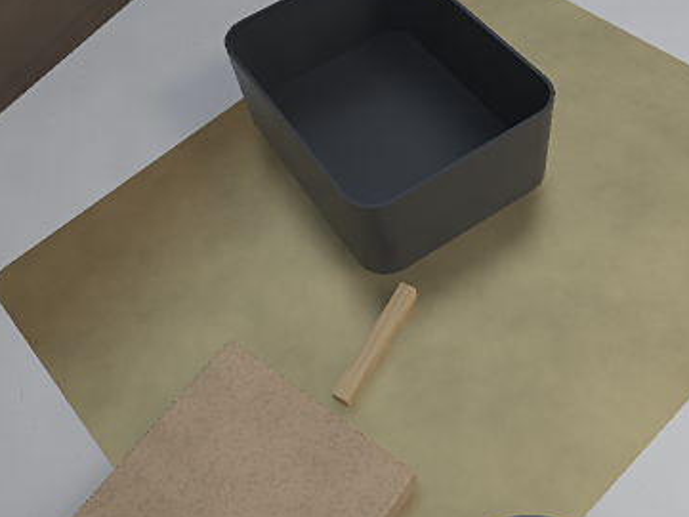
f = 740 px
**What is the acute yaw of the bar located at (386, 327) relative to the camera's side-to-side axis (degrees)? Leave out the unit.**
58

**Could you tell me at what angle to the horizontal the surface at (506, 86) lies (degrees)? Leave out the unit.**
90

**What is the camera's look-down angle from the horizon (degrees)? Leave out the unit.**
58

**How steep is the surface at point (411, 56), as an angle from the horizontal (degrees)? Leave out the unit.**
0

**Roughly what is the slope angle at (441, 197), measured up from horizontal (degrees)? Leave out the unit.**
90

